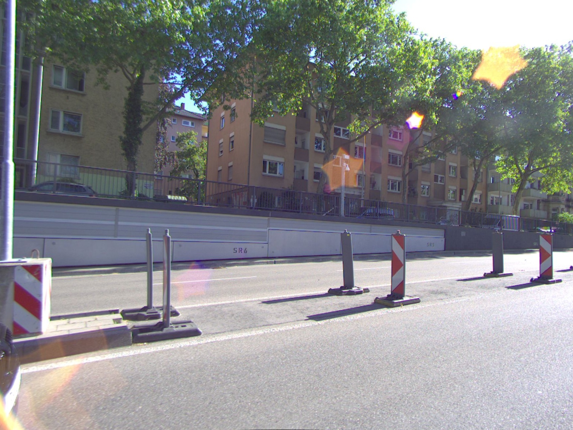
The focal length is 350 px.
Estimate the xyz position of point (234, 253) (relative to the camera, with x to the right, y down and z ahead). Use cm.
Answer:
(-214, 152, 1435)

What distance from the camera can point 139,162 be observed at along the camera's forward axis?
2538cm

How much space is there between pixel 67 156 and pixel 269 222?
54.3 ft

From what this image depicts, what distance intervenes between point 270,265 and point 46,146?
18.8 m

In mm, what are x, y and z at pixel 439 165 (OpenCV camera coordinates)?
(18456, -5787, 42586)

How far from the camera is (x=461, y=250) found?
21.2m

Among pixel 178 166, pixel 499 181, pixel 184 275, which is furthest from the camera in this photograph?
pixel 178 166

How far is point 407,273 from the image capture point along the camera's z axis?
1024 cm

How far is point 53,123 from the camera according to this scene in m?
22.8

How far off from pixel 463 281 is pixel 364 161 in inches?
1135

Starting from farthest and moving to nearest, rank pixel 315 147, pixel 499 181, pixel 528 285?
pixel 499 181 > pixel 315 147 > pixel 528 285

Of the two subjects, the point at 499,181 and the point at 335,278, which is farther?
the point at 499,181

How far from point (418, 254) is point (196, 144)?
40.6 m

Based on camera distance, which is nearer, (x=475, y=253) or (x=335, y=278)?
(x=335, y=278)

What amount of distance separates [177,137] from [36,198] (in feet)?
146

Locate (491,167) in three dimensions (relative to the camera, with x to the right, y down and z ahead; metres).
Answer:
(27.32, -6.05, 47.12)

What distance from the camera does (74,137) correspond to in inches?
920

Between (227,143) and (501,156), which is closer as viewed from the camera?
(227,143)

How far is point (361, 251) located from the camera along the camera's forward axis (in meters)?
17.7

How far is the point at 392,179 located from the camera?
40712 millimetres

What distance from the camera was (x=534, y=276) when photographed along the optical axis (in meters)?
9.19

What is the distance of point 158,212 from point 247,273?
4.71 metres

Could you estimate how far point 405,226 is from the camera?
19.7m
